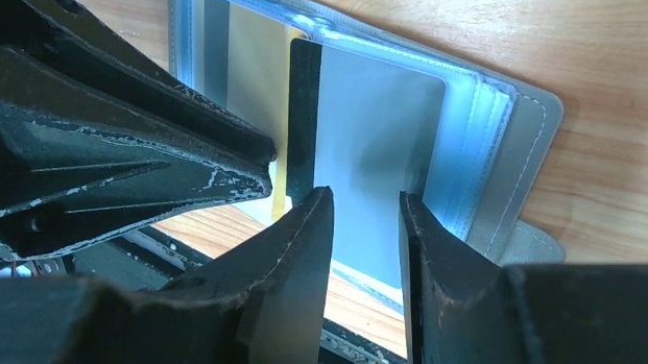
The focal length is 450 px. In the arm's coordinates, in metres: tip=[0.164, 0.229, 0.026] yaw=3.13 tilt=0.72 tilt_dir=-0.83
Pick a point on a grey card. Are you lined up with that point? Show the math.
Grey card: pixel (374, 125)
Spot straight below the gripper: (377, 189)
Error right in the picture: about -0.001 m
Error up in the picture: about 0.023 m
Picture right, in the arm's axes = (cos(yaw), sin(yaw)) = (cos(3.13), sin(3.13)) = (-1.000, 0.012)
Picture up, in the arm's axes = (-sin(yaw), cos(yaw)) = (-0.012, -1.000)
Move = error right * picture right + error up * picture up = -0.001 * (-1.000, 0.012) + 0.023 * (-0.012, -1.000) = (0.001, -0.023) m
Target = tip + move = (0.164, 0.229) + (0.001, -0.023) = (0.165, 0.206) m
Distance to move = sqrt(0.001^2 + (-0.023)^2) = 0.023 m
Lined up (within 0.02 m)? 0.023 >= 0.02, so no
